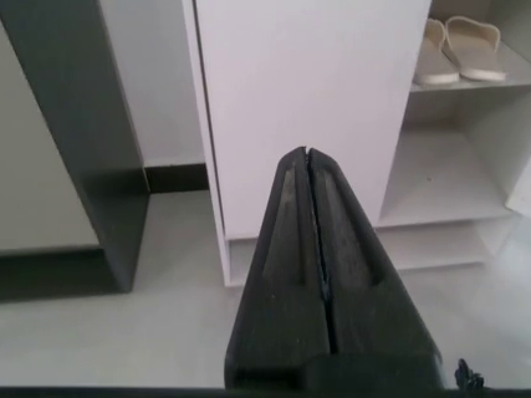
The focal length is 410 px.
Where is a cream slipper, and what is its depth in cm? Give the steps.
Location: (470, 47)
Edge pixels: (444, 46), (496, 50)
Size in pixels = √((496 − 444)² + (50 − 46)²) = 52 px
Actual size ≈ 8.4 cm
Distance from the camera = focal length × actual size ÷ size in pixels = 410 × 8.4 ÷ 52 = 66.2 cm
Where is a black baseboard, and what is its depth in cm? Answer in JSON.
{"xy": [178, 178], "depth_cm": 94.5}
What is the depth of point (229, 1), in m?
0.42
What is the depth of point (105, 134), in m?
0.68
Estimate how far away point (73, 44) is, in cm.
57.2
